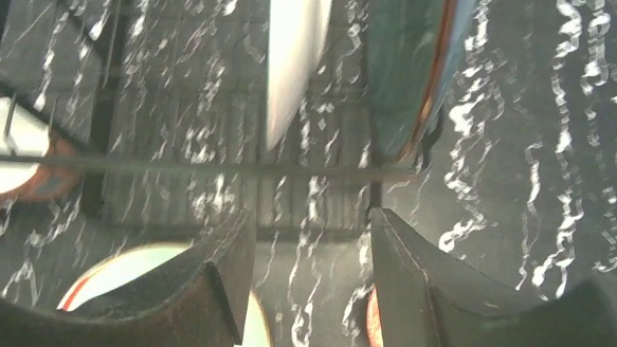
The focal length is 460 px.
From the tips of the fingers, how far forward along the approach axis is the white plate @ (x=139, y=259), in centimeters?
12.8 centimetres
How big is the sideways gap from the hand to the white plate @ (x=139, y=259), and which way, in centimeters?
16.4 centimetres to the left
